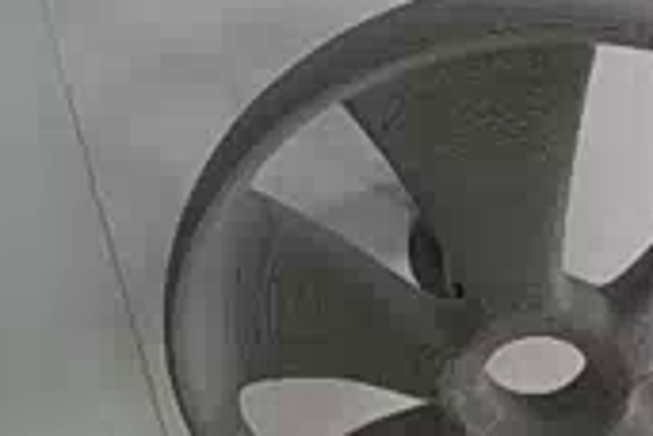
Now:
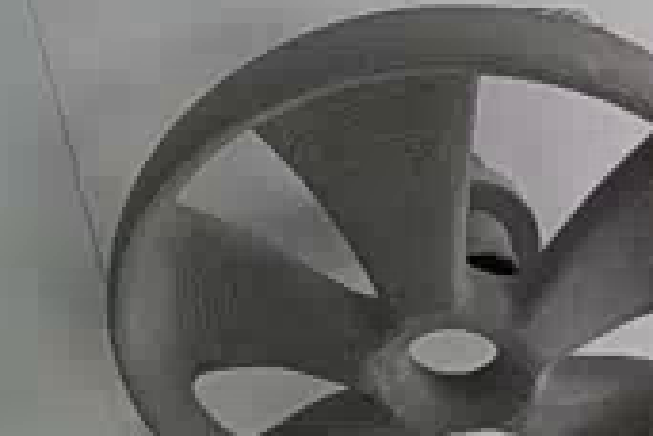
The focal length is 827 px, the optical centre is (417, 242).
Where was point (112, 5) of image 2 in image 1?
[123, 3]
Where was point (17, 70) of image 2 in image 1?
[29, 70]
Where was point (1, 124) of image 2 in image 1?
[14, 125]
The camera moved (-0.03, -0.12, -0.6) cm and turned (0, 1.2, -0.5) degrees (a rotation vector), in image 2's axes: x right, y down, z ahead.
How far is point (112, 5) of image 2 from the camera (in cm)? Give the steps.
Match in image 1: (123, 3)
Lens distortion: small
Without the rotation = (123, 3) rotated by (0, -1.2, 0.5) degrees = (105, -1)
Parallax in x = 105 - 112 = -7 px, too small to triangulate
Depth by eye ≈ 40.1 cm
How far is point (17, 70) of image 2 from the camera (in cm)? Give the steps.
Match in image 1: (29, 70)
Lens distortion: small
Without the rotation = (29, 70) rotated by (0, -1.2, 0.5) degrees = (9, 65)
Parallax in x = 9 - 17 = -8 px, too small to triangulate
Depth by eye ≈ 40.9 cm
